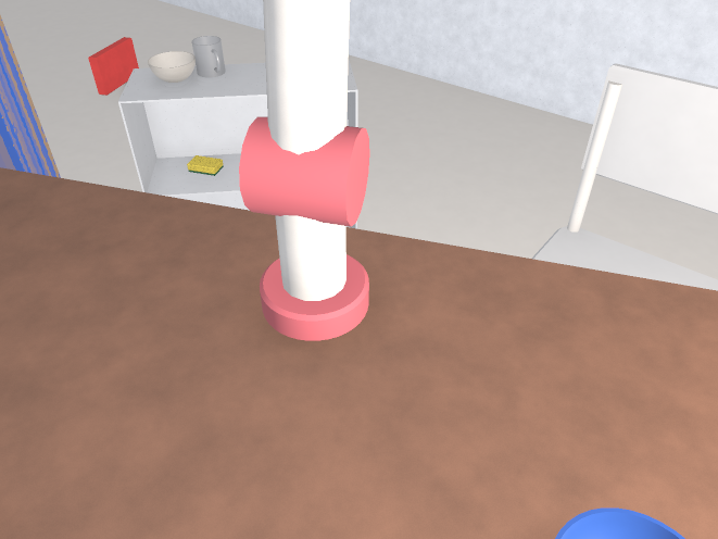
How far away from the viewer does pixel [287, 263] sit (cm)? Tell me briefly.
Answer:
Pixel [287, 263] appears at a camera distance of 54.5 centimeters.
Figure out whether pixel [606, 209] or pixel [706, 147] is nearer the camera. Tell me briefly.
Answer:
Out of pixel [706, 147] and pixel [606, 209], closest to the camera is pixel [706, 147].
Camera-to-pixel [414, 349] range (cm)? Tell me briefly.
Answer:
Measured from the camera, pixel [414, 349] is 56.4 centimeters away.
Of pixel [625, 479] and pixel [683, 214], is the latter farther from the camera?
Answer:
yes
